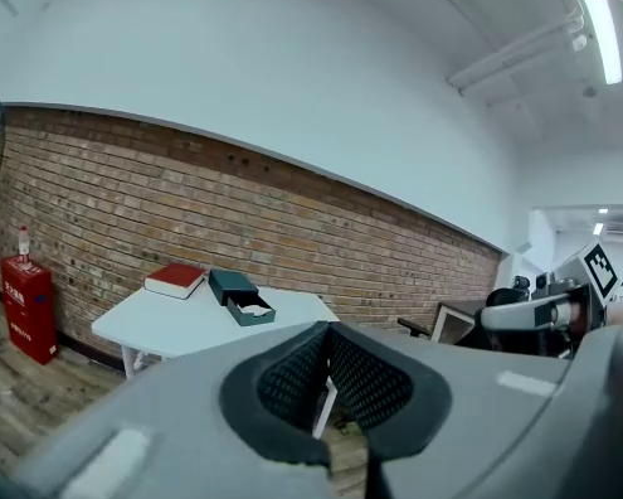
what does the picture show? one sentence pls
A wide-angle view past a gripper's dark jaws, with a white table holding a red book and a dark green box in front of a brick wall.
I'm trying to figure out if pixel column 439, row 137 or the box @ column 241, row 296 is closer to the camera. Which? Answer in a sentence.
Of the two, pixel column 439, row 137 and the box @ column 241, row 296, the one nearest the camera is the box @ column 241, row 296.
Please report the distance between the lens and pixel column 319, row 198. Answer in a sentence.
Pixel column 319, row 198 appears at a camera distance of 1049 mm.
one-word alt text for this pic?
Gripper
Work out how far pixel column 160, row 308 is from the camera's viewpoint. Answer in a sentence.
In camera coordinates, pixel column 160, row 308 has a depth of 514 mm.
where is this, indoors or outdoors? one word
Indoors
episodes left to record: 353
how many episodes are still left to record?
353 episodes
